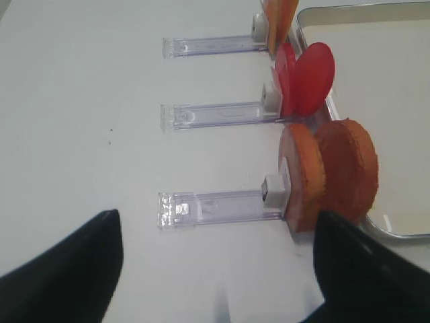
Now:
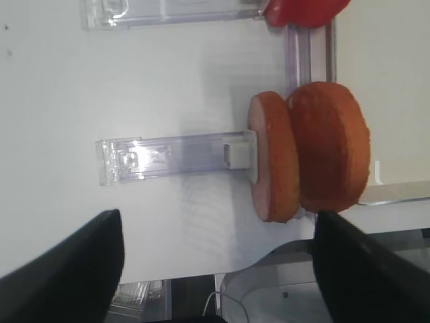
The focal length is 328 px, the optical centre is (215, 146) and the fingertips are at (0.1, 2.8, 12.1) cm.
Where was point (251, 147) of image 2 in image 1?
[284, 175]
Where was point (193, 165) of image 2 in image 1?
[236, 214]
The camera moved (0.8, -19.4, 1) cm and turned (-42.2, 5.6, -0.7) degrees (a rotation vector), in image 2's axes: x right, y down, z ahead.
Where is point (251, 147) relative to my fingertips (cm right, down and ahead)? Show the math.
Match in image 1: (284, 175)
Lens distortion: small
Corrected for the turn = (284, 175) rotated by (42.2, -5.6, 0.7) degrees = (264, -100)
Disparity in y = -100 − 147 = -247 px
Pixels from centre = -100 − 146 = -246 px
Depth = (focal length × move down − pixels from centre × move ahead) / disparity = (328 × (-19.4) − (-246) × 1) / (-247) = (-6363.2 − (-246)) / (-247) = -6117.2 / (-247) = 24.8 cm
Right of the camera = (x − centre x) × depth / focal length = (251 − 215) × 24.8 / 328 = 2.7 cm
Down from the camera = (y − centre y) × depth / focal length = (147 − 146) × 24.8 / 328 = 0.1 cm
Offset = (right, down, depth) − fingertips = (2.7, 0.1, 24.8) − (0.1, 2.8, 12.1) = (2.6, -2.7, 12.7) cm
Would closing now pinch that exact spot? no
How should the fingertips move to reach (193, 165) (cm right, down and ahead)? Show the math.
Match in image 1: (236, 214)
Lens distortion: small
Corrected for the turn = (236, 214) rotated by (42.2, -5.6, 0.7) degrees = (204, -47)
Disparity in y = -47 − 165 = -212 px
Pixels from centre = -47 − 146 = -193 px
Depth = (focal length × move down − pixels from centre × move ahead) / disparity = (328 × (-19.4) − (-193) × 1) / (-212) = (-6363.2 − (-193)) / (-212) = -6170.2 / (-212) = 29.1 cm
Right of the camera = (x − centre x) × depth / focal length = (193 − 215) × 29.1 / 328 = -2.0 cm
Down from the camera = (y − centre y) × depth / focal length = (165 − 146) × 29.1 / 328 = 1.7 cm
Offset = (right, down, depth) − fingertips = (-2.0, 1.7, 29.1) − (0.1, 2.8, 12.1) = (-2.1, -1.1, 17.0) cm
Would closing now pinch that exact spot? no
